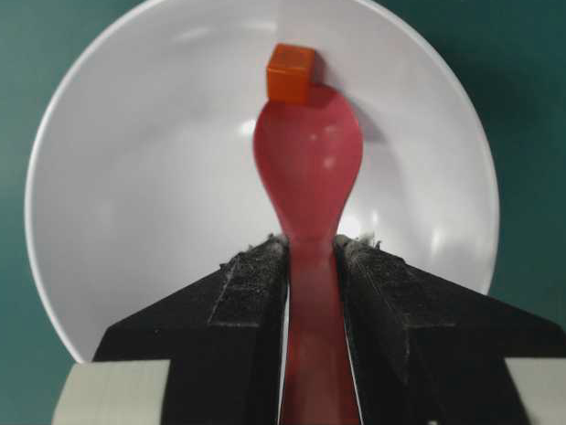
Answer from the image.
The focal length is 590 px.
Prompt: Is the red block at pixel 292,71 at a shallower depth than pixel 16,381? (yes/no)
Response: Yes.

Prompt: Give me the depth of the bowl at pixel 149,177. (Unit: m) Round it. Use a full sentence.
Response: In this image, the depth of the bowl at pixel 149,177 is roughly 0.23 meters.

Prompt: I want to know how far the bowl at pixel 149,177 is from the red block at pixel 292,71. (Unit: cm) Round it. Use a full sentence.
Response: The estimated distance from the red block at pixel 292,71 to the bowl at pixel 149,177 is 7 centimeters.

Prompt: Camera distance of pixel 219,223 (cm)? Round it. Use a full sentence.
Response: The depth of pixel 219,223 is 24 centimeters.

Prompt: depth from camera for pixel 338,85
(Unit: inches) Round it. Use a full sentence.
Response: The camera sees pixel 338,85 at a depth of 8 inches.

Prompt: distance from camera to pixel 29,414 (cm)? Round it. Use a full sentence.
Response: Seen from the camera, pixel 29,414 lies at a depth of 28 centimeters.

